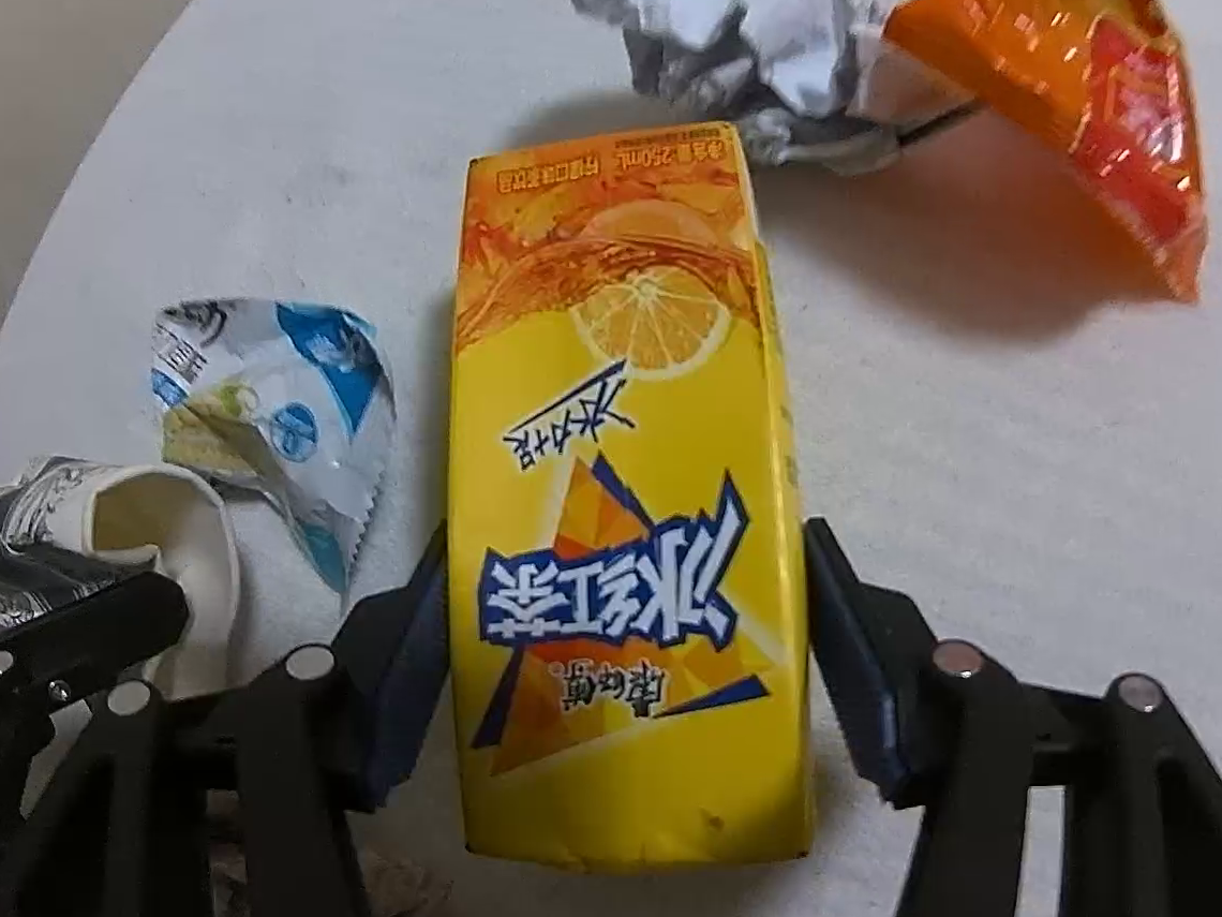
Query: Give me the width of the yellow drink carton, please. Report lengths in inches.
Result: Approximately 2.2 inches
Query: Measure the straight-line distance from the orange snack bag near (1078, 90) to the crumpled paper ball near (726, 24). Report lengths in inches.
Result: Approximately 3.0 inches
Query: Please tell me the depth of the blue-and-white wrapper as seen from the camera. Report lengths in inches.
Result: Approximately 5.1 inches
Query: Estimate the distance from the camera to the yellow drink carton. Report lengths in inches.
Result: Approximately 4.2 inches
